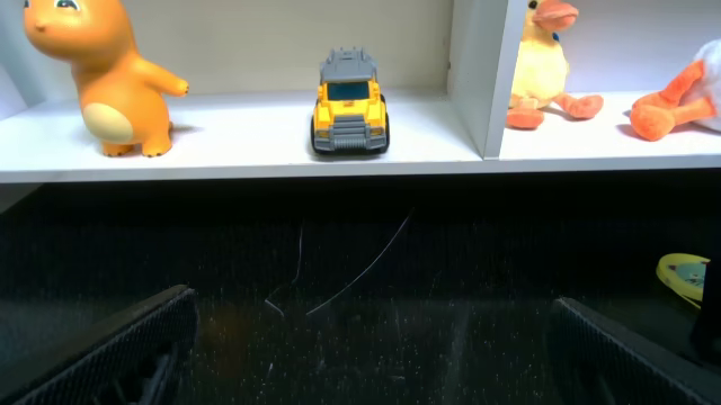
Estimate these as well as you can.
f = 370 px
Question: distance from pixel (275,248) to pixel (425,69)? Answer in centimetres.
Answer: roughly 26.9 centimetres

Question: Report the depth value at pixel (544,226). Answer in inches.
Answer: Roughly 14.2 inches.

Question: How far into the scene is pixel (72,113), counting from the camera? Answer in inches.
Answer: Roughly 17.2 inches.

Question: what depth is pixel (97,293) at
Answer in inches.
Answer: Maybe 12.4 inches.

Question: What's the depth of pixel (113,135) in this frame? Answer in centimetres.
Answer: 30.2 centimetres or so.

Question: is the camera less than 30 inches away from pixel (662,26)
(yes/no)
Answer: Yes

